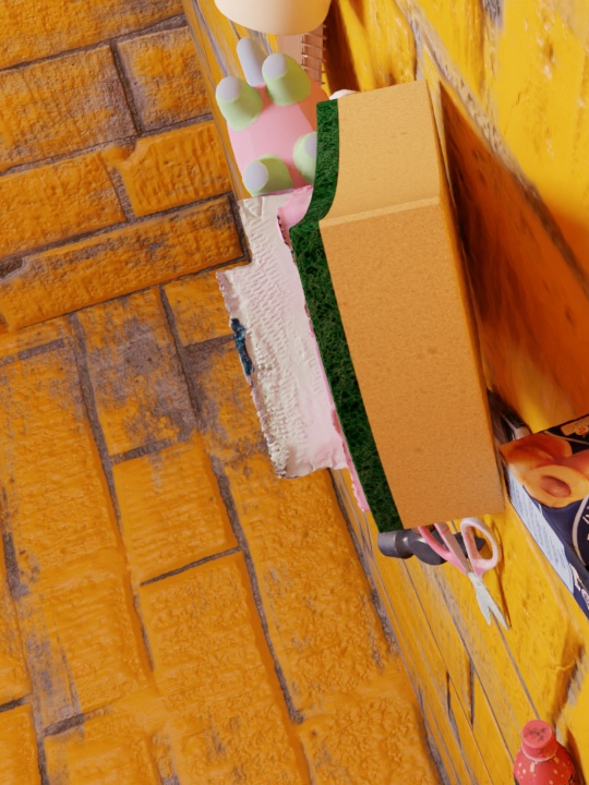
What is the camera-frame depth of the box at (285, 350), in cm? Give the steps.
Edge pixels: (301, 187), (361, 509)
True size across the view ≈ 23.5 cm
Apparent size = √((361 - 301)² + (509 - 187)²) = 328 px
Focal length ≈ 1000 px
Distance = focal length · true size / apparent size = 1000 · 23.5 / 328 = 71.6 cm
